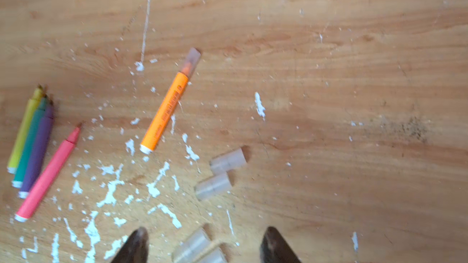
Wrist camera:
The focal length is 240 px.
**Is the yellow pen located at (34, 102) placed to the left of the hand? Reply YES or NO.**
YES

**Going by the photo, to move the purple pen located at (36, 159) to where the orange pen located at (161, 118) is, would you go right or left?**
right

**Moving the translucent pen cap located at (194, 55) horizontally to reach the yellow pen located at (34, 102): right or left?**
left

**In this photo, which way must the purple pen located at (36, 159) travel vertically to reach the translucent pen cap located at (194, 55): up or down?**
up

**Toward the translucent pen cap located at (194, 55) in the image: is the yellow pen located at (34, 102) moved up or down?**
up

**The orange pen located at (161, 118) is the goal: which vertical direction on screen gets the purple pen located at (36, 159) there?**
up

